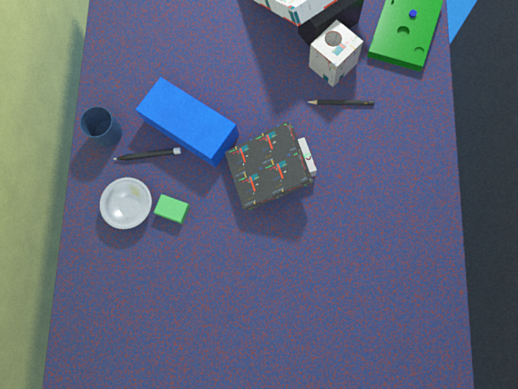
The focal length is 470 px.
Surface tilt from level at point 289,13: 89 degrees
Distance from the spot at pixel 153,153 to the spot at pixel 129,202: 9.1 cm
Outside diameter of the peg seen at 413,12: 1.3 cm
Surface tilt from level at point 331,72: 90 degrees
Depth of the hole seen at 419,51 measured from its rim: 0.4 cm
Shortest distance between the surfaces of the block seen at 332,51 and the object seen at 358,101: 2.6 cm
